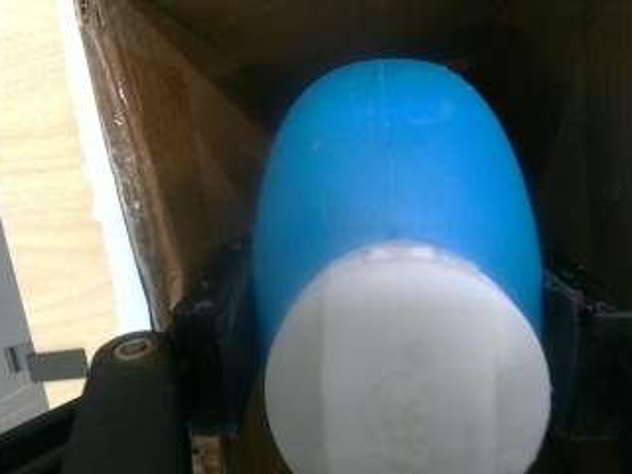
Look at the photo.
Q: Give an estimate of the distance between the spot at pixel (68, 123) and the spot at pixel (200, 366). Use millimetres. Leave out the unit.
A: 265
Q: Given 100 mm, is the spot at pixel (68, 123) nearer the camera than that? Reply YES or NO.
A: NO
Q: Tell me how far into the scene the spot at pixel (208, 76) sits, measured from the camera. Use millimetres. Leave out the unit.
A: 97
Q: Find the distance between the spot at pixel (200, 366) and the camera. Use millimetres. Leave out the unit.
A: 71
